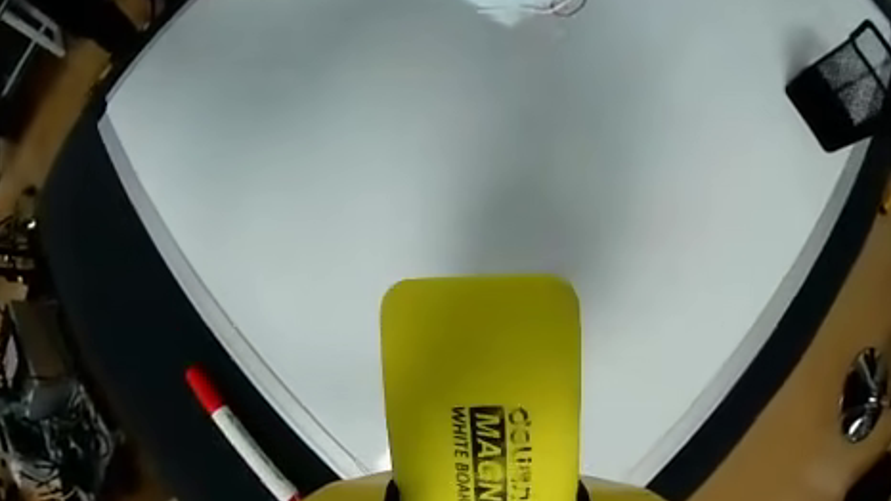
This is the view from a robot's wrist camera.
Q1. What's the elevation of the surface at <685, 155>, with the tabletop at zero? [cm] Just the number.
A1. 0.0

